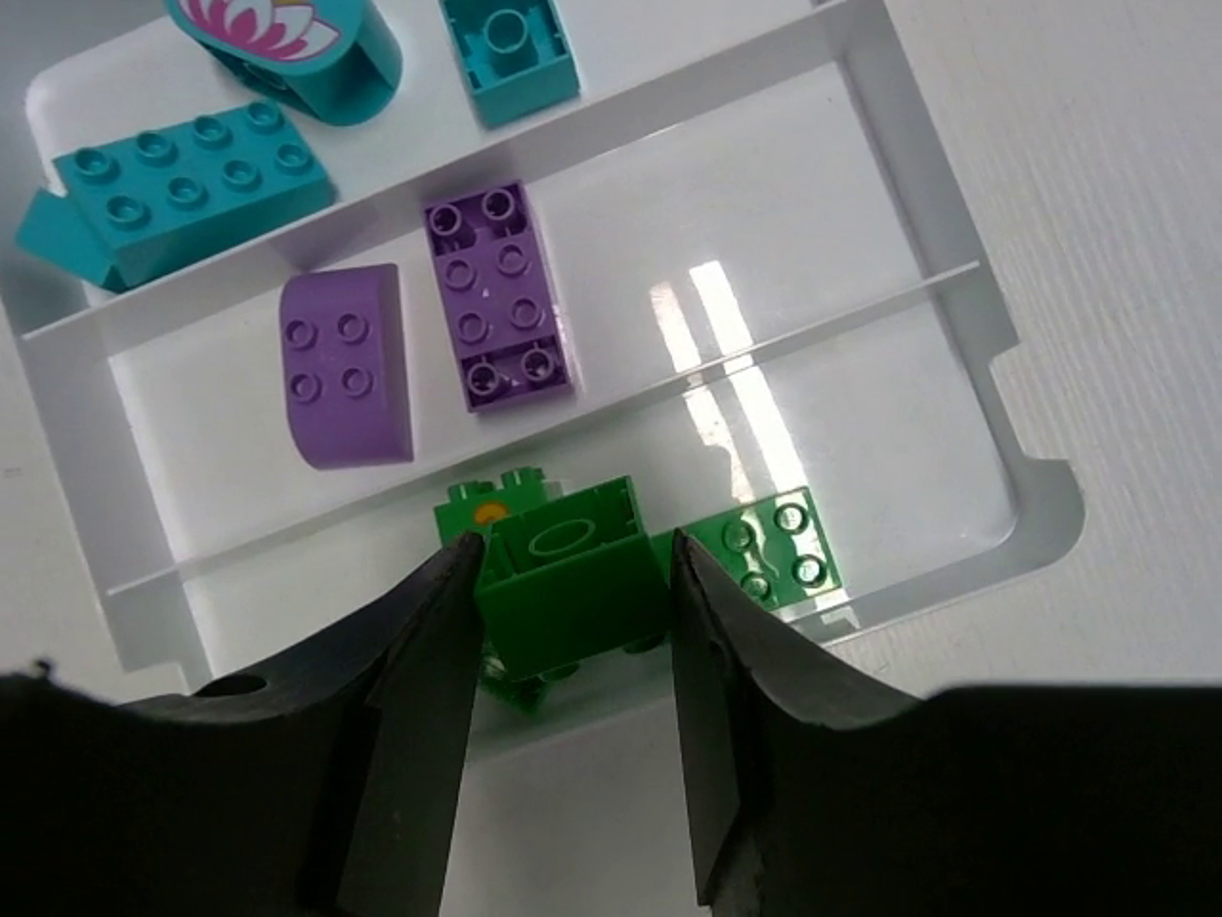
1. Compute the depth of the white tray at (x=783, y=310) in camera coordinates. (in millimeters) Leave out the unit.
229
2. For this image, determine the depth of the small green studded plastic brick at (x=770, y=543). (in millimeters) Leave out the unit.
220
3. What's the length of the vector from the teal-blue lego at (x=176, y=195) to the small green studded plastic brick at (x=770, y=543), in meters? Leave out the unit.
0.195
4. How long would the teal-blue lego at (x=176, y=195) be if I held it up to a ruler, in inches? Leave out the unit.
3.4
